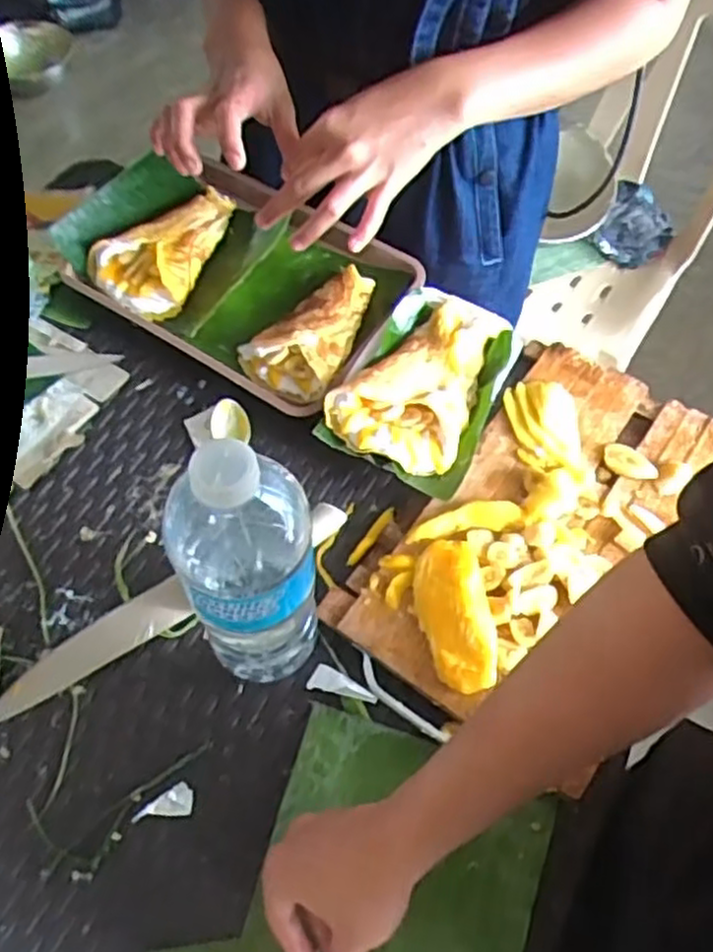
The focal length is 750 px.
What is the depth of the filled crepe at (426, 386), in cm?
64.2
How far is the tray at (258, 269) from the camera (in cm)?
71.0
